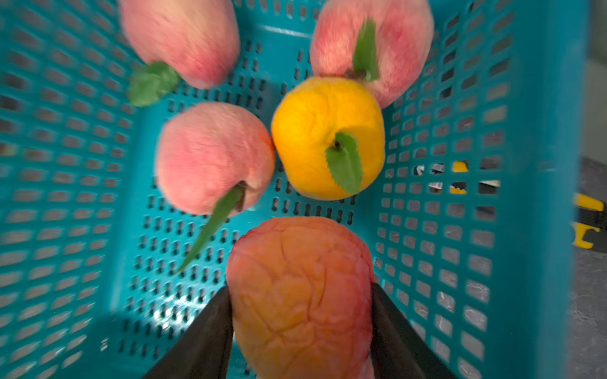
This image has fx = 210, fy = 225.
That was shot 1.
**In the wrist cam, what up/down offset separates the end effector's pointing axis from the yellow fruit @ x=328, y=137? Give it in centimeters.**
Up 5.5 cm.

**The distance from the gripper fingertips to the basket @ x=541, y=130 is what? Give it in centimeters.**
11.8 cm.

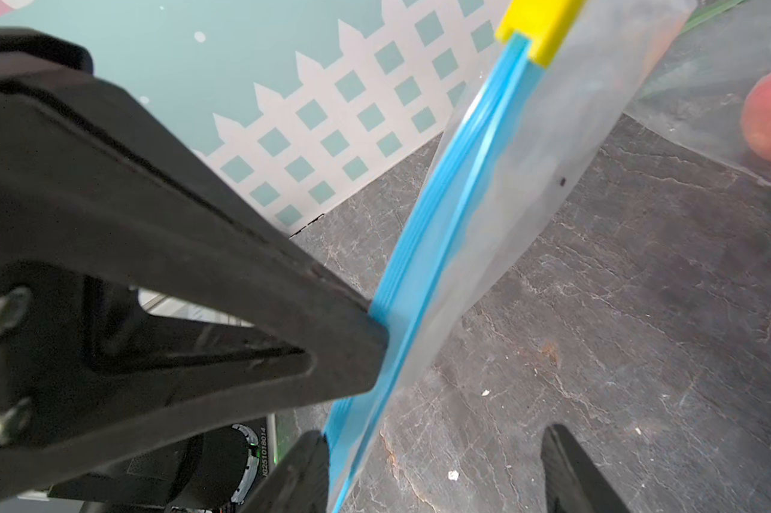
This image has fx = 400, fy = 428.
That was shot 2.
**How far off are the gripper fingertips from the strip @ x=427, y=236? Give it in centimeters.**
5.2 cm.

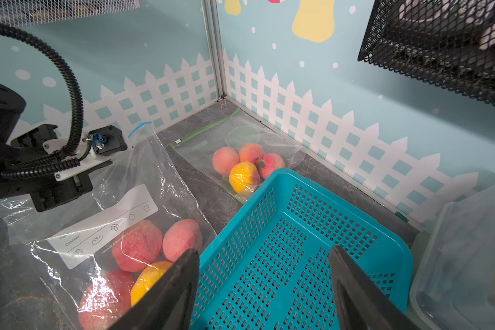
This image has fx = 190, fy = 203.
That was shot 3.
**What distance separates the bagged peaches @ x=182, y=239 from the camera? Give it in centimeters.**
34.7 cm.

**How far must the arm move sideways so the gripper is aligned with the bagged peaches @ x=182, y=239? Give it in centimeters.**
Left 15.1 cm.

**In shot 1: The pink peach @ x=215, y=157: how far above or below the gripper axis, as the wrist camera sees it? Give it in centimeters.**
Up 5.0 cm.

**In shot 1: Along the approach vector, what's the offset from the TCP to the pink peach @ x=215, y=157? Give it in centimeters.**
4.2 cm.

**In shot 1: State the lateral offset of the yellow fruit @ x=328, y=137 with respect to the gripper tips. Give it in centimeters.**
Right 1.6 cm.

